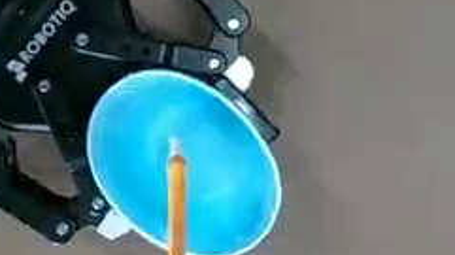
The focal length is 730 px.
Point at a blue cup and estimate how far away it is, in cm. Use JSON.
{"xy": [151, 108], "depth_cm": 30.7}
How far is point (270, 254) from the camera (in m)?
0.374
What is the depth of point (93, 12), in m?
0.308
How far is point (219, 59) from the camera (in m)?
0.309
